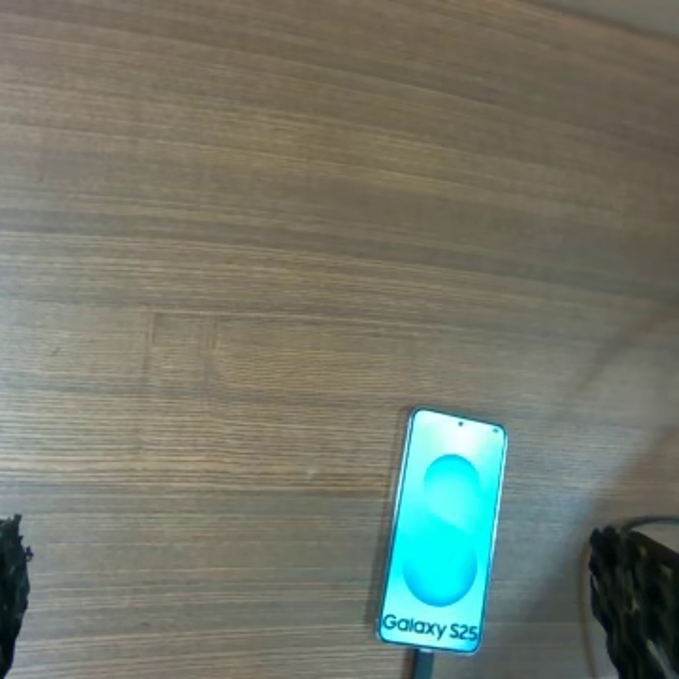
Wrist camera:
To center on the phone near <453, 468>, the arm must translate right.
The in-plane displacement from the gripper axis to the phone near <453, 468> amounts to 8.6 cm to the right and 17.9 cm down.
